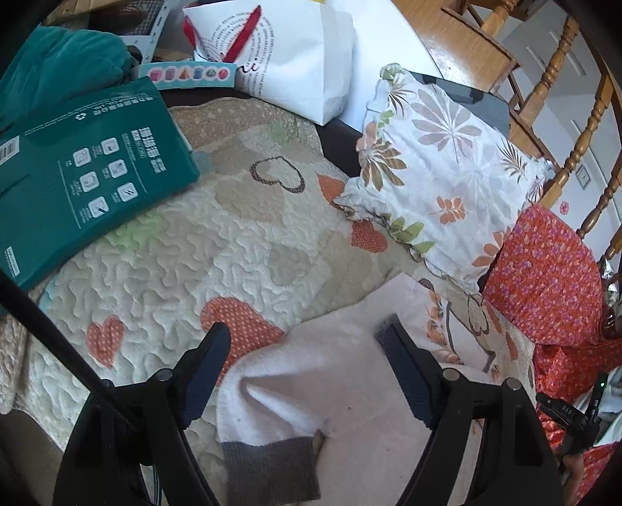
Input: In this picture, how far from the camera is the surface at <238, 423>? Answer in cm.
Output: 15.2
Input: For this image, determine the depth of the surface at <331, 132>. Answer in cm.
Output: 55.7
Input: distance from camera to the surface at <420, 434>? Answer in cm.
Output: 22.5
Input: Check the photo: how much farther is the surface at <474, 201> than the surface at <108, 276>? Answer in cm.
Output: 23.5
Input: Work out how far the surface at <371, 89> is from the camera's viewpoint. Answer in cm.
Output: 52.2
Input: Estimate the distance from the camera to the surface at <219, 255>. Answer in cm.
Output: 26.1
Input: How far apart are the surface at <371, 89> and the surface at <238, 423> in real space, point to point? Answer in cm.
Output: 74.2
